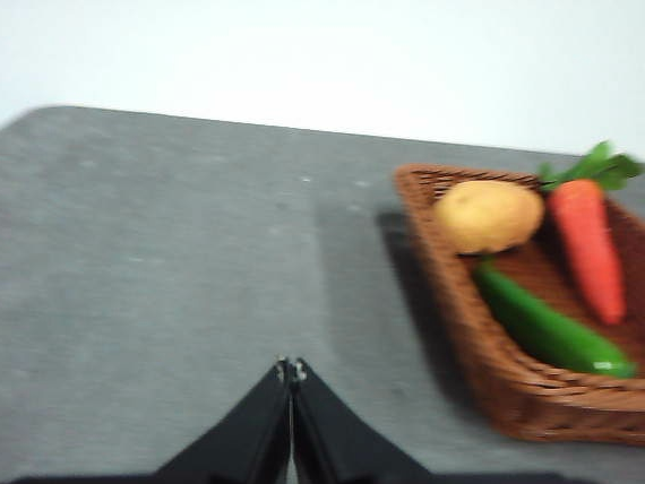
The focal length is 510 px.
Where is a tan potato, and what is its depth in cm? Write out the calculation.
Position in the image: (482, 215)
Opposite edges: (488, 181), (488, 252)
Size in pixels = 252 - 181 = 71 px
Actual size ≈ 5.8 cm
Depth = focal length * actual size / size in pixels = 510 * 5.8 / 71 = 41.7 cm
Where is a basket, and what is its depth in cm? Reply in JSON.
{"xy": [533, 400], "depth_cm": 24.0}
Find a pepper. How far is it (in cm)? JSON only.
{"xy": [560, 342], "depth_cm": 30.1}
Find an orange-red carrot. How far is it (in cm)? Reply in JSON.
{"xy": [575, 204], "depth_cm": 41.7}
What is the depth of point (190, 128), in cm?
68.3
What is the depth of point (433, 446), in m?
0.272
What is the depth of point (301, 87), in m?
0.701
